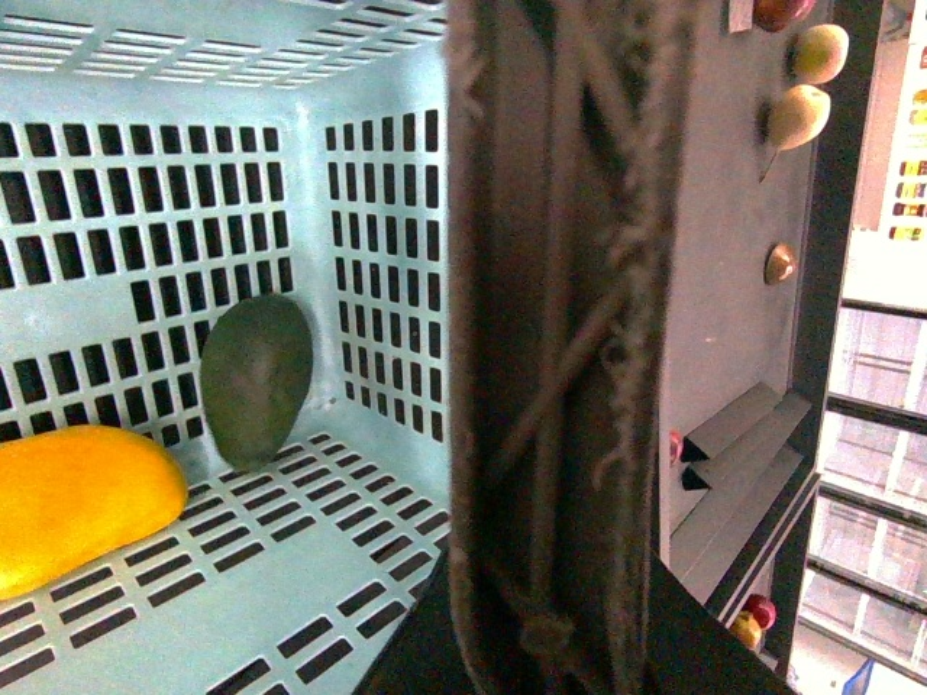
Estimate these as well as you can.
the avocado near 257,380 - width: 6 cm
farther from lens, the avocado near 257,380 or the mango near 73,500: the avocado
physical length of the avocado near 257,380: 10 cm
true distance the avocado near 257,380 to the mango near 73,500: 10 cm
